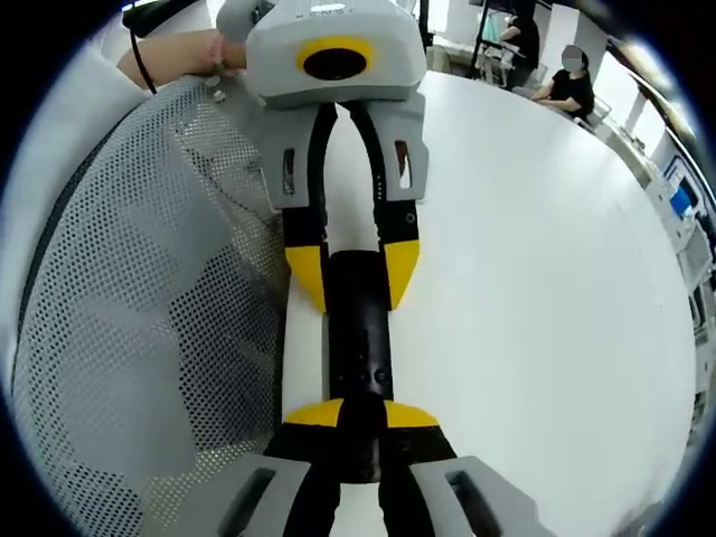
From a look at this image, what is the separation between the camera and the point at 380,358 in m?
0.137

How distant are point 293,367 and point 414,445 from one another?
0.101 metres

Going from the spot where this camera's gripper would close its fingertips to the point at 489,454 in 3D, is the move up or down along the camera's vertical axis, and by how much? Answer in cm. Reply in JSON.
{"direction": "down", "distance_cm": 6.1}

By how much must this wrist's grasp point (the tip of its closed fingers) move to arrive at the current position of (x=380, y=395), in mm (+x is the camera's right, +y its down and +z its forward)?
(1, 7, -1)

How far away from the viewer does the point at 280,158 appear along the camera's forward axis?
4.36 inches

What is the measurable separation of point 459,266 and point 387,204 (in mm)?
87

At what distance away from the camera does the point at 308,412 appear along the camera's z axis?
9.1 cm

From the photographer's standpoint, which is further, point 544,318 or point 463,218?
point 463,218

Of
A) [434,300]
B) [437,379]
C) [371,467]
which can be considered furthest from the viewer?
[434,300]

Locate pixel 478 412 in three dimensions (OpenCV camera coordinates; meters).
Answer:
(0.081, 0.084, 0.130)

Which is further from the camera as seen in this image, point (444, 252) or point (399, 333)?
point (444, 252)

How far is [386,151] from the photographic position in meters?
0.109

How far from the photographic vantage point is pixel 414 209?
0.401 ft

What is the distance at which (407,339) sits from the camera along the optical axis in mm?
153

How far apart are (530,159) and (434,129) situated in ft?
0.511

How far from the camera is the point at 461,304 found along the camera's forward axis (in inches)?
6.34

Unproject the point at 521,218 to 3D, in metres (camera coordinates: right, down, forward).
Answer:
(0.168, -0.072, 0.194)

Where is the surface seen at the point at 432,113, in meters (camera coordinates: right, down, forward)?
(0.116, -0.275, 0.284)

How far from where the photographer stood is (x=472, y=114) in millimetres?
294

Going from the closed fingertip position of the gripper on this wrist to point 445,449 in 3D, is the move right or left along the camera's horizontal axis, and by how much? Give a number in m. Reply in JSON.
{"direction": "right", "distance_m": 0.017}

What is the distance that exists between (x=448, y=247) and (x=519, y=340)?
0.095 meters

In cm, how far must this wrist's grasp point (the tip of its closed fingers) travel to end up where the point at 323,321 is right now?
5.7

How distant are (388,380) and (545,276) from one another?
0.171 m

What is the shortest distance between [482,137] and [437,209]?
0.197 meters

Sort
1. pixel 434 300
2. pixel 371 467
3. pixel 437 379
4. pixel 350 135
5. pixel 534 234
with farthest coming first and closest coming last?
pixel 350 135, pixel 534 234, pixel 434 300, pixel 437 379, pixel 371 467

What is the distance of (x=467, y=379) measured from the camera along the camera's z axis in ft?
0.458
